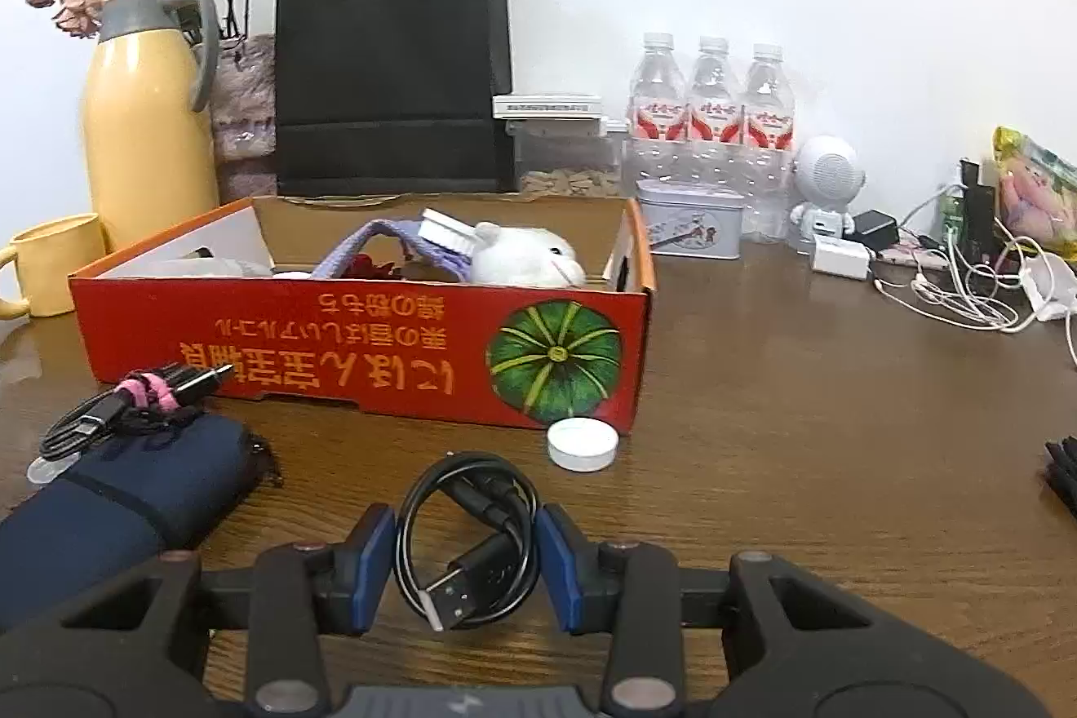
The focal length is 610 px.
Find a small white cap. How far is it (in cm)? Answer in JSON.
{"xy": [581, 444], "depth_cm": 25.4}
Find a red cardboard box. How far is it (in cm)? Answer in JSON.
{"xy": [409, 348], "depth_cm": 27.4}
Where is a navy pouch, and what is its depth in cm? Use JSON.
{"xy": [141, 495], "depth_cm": 19.7}
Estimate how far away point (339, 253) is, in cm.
31.3
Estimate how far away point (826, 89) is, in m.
0.556
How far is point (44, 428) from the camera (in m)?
0.287
